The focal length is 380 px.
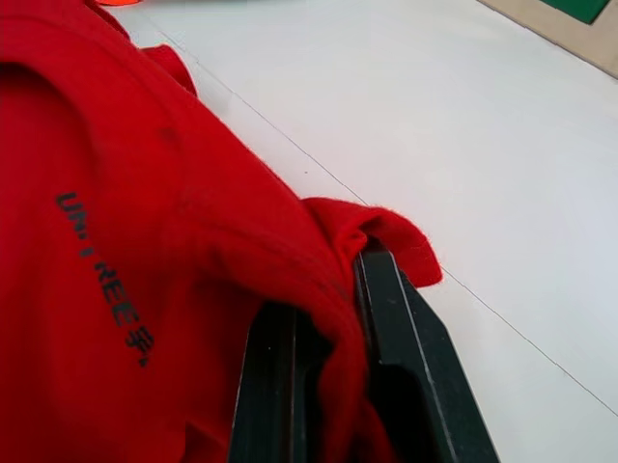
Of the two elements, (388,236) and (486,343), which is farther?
(486,343)

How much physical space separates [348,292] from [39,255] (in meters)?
0.10

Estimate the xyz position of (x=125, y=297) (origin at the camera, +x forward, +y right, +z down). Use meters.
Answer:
(0.103, -0.051, 0.019)

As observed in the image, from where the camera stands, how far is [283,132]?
22.1cm

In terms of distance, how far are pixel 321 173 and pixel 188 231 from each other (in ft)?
0.44

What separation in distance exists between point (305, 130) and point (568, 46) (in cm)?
24.3

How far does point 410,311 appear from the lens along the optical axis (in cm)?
6.4

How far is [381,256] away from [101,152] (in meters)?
0.08

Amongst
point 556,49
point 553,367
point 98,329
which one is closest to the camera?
point 98,329

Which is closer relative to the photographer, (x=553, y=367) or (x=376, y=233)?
(x=376, y=233)

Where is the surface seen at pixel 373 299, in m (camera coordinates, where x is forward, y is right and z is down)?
(0.064, 0.011, 0.012)

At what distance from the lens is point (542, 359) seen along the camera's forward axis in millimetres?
149

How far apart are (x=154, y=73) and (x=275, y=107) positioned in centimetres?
12.1

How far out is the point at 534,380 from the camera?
0.14 m

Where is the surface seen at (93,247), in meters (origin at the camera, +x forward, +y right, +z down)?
(0.109, -0.063, 0.005)

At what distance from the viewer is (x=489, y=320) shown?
15.8cm

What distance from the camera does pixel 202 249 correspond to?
0.07 metres

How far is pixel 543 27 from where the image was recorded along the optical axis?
12.16 inches

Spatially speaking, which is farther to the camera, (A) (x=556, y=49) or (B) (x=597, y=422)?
(A) (x=556, y=49)

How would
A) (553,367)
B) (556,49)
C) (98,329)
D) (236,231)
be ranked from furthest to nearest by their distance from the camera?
1. (556,49)
2. (553,367)
3. (98,329)
4. (236,231)

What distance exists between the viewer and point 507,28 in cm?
33.6

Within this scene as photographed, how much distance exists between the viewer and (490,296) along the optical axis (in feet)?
0.54
